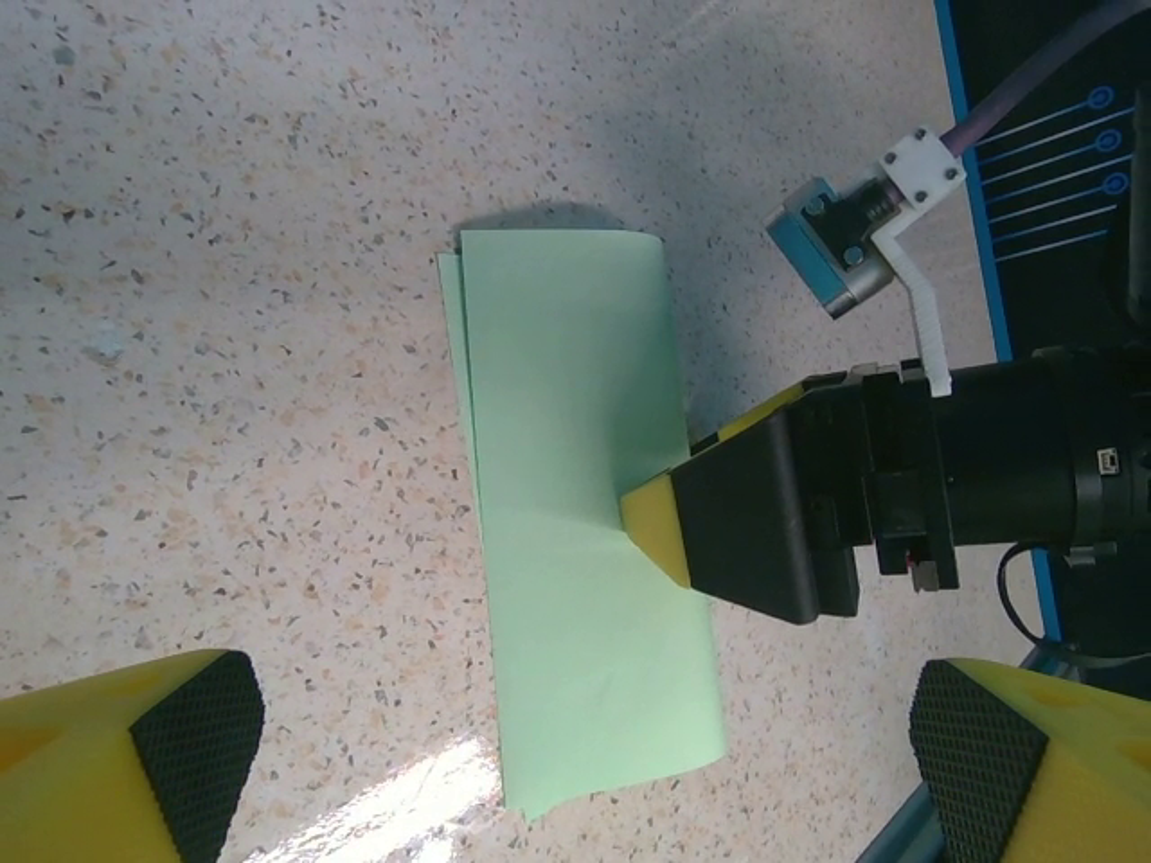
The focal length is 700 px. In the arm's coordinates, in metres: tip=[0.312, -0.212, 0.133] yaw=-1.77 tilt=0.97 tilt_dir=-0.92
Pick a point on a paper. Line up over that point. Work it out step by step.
Paper: at (565, 364)
Spot straight below the gripper: (264, 627)
Gap right in the image ≈ 0.098 m
Gap up in the image ≈ 0.090 m
Image right, in the arm's axes = (cos(yaw), sin(yaw)) = (cos(-1.77), sin(-1.77)) = (-0.198, -0.980)
Image up, in the arm's axes = (-sin(yaw), cos(yaw)) = (0.980, -0.198)
Move = gap right × image right + gap up × image up = 0.098 × (-0.198, -0.980) + 0.090 × (0.980, -0.198) = (0.069, -0.114) m
New position = tip + move = (0.312, -0.212) + (0.069, -0.114) = (0.381, -0.326) m
Distance to move = √(0.069² + (-0.114)²) = 0.133 m
Lined up before the move (within 0.02 m)? 0.133 ≥ 0.02, so no
